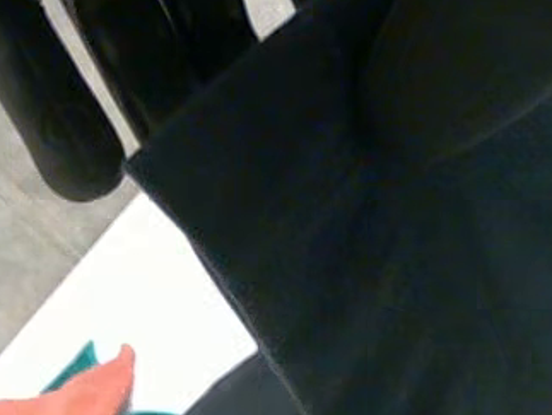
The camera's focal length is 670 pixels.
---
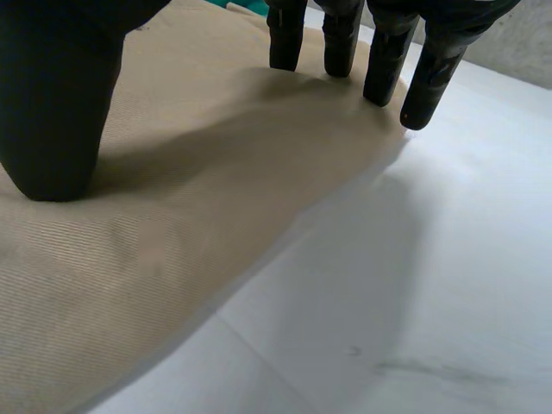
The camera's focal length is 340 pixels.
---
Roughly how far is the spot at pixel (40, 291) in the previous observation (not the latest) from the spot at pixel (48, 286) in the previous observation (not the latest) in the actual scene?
12 millimetres.
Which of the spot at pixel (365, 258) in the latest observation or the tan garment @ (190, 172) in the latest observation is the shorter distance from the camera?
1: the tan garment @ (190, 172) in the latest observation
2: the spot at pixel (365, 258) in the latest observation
1
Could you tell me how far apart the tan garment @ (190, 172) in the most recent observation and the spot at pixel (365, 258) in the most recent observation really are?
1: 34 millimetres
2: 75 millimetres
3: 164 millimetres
2
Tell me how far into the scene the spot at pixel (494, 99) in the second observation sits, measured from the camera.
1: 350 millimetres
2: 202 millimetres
1
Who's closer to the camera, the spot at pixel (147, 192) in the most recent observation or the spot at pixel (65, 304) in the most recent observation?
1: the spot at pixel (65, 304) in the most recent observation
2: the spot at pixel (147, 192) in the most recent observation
1
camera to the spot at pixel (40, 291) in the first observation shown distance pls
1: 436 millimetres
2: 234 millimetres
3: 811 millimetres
3
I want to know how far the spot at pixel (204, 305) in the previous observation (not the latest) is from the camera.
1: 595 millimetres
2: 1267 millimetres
1
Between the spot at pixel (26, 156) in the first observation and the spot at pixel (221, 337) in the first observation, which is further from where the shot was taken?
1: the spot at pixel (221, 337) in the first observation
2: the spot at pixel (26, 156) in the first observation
2
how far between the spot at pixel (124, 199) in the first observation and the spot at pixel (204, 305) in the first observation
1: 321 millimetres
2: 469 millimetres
1
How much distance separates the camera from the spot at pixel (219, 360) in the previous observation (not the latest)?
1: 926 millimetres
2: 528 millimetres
2
